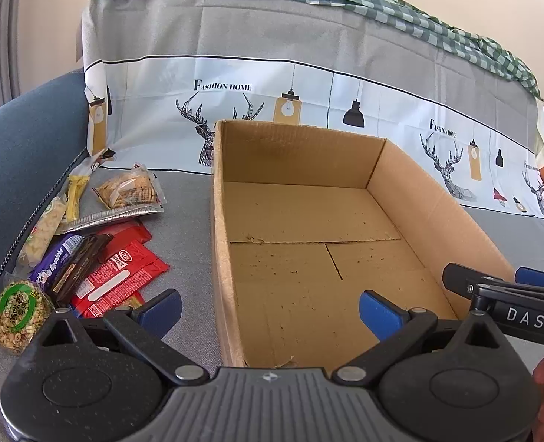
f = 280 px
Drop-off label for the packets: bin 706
Tell me how far into the scene the purple chocolate pack at (55, 262) sits, measured from the camera. (in meters)
0.249 metres
closer to camera: the dark bar at (81, 267) or point (465, 105)?
the dark bar at (81, 267)
Which is the far one, point (389, 105) or point (99, 351)?
point (389, 105)
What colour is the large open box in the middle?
The large open box is tan.
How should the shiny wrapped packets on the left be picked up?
Grip them gently so the wrappers don't tear and the contents aren't crushed.
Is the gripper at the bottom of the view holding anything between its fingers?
No, its fingers are open with nothing held between them.
Tell me the distance from the camera to point (195, 214). (in meters)
0.394 metres
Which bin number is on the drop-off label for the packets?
Bin 706
